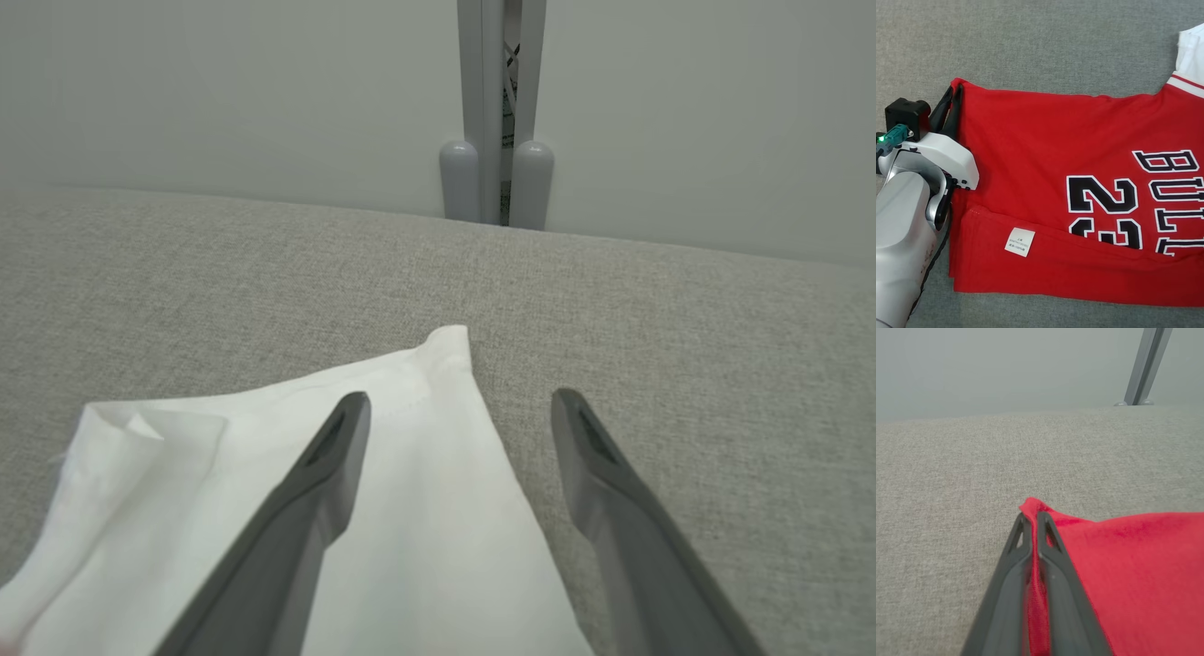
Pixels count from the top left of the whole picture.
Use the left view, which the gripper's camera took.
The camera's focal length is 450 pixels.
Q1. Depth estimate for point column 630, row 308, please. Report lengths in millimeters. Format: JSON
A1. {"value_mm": 187}

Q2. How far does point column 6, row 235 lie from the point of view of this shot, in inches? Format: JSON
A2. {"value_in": 9.0}

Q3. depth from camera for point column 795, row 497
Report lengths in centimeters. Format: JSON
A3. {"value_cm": 14.1}

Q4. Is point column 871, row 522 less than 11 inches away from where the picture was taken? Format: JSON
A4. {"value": true}

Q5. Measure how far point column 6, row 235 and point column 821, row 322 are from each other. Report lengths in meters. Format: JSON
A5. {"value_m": 0.389}

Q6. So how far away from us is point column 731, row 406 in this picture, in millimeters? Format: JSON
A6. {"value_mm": 163}

